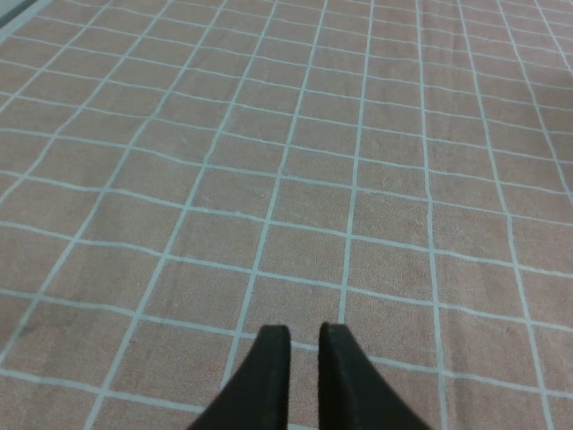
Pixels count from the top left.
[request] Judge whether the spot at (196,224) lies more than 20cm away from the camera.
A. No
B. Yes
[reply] B
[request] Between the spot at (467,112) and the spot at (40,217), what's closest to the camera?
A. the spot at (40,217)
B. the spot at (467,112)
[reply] A
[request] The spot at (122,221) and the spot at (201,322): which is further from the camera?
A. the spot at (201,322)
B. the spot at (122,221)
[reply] B
